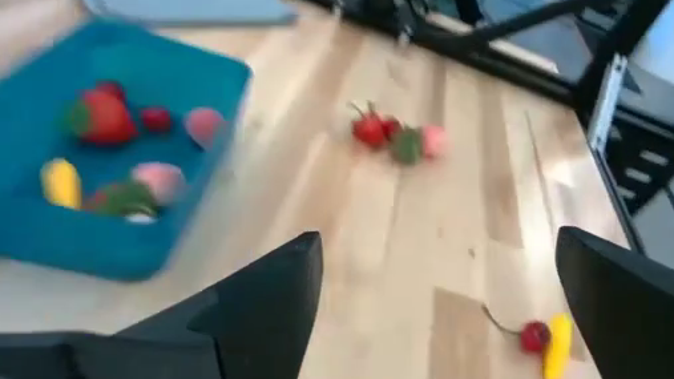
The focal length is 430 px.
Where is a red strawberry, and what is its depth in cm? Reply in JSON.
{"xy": [103, 124], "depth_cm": 30.9}
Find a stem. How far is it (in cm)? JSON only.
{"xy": [504, 329], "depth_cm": 33.6}
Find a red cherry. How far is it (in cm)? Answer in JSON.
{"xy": [533, 335], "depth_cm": 32.2}
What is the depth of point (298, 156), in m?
0.397
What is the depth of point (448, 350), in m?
0.304
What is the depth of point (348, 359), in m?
0.274
